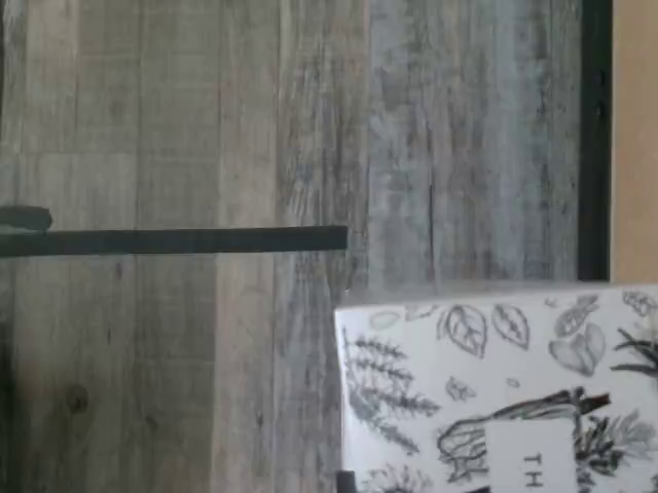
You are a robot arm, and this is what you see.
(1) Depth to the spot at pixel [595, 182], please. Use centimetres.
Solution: Depth: 42.5 cm.
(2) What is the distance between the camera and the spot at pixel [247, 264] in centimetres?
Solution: Estimated at 47.9 cm.
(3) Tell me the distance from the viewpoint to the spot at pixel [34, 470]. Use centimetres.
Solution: Somewhere near 49.1 cm.
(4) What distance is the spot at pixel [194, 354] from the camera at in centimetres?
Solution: 48.1 cm or so.
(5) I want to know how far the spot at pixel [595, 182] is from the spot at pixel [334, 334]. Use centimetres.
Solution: Just about 21.3 cm.
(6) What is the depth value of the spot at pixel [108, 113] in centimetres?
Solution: About 49.8 cm.
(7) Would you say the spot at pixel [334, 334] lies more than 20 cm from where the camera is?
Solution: Yes
